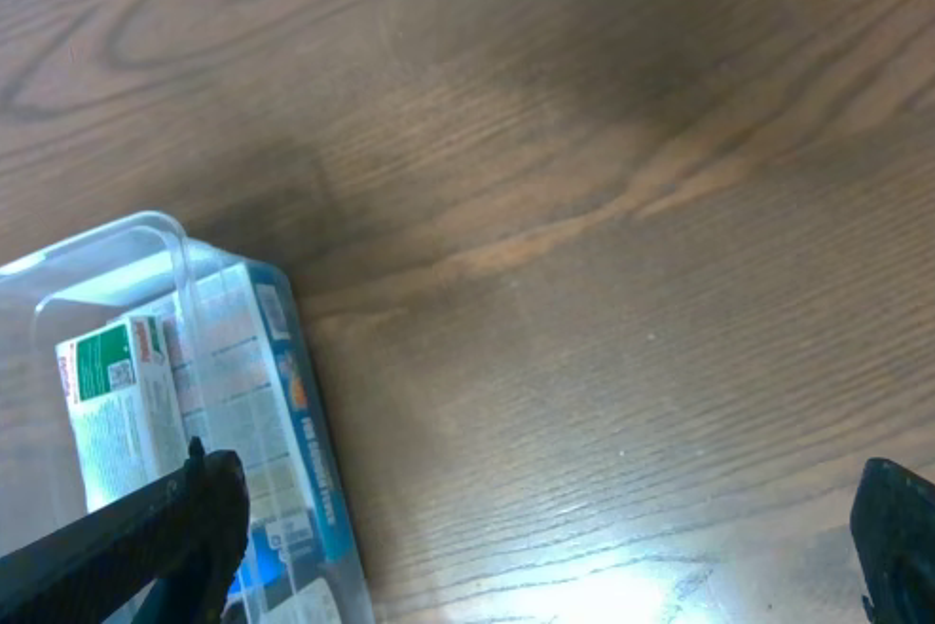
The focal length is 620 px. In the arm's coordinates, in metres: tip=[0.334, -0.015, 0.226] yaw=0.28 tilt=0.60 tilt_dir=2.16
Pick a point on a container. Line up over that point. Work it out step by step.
Container: pixel (57, 293)
Where the gripper would land: (641, 407)
Error right in the picture ≈ -0.298 m
Error up in the picture ≈ 0.058 m
Picture right, in the arm's axes = (cos(yaw), sin(yaw)) = (cos(0.28), sin(0.28)) = (0.961, 0.276)
Picture up, in the arm's axes = (-sin(yaw), cos(yaw)) = (-0.276, 0.961)
Move = error right · picture right + error up · picture up = -0.298 · (0.961, 0.276) + 0.058 · (-0.276, 0.961) = (-0.302, -0.027) m
Target = tip + move = (0.334, -0.015) + (-0.302, -0.027) = (0.032, -0.042) m
Distance to move = √((-0.302)² + (-0.027)²) = 0.303 m
Lined up before the move (within 0.02 m)? 0.303 ≥ 0.02, so no
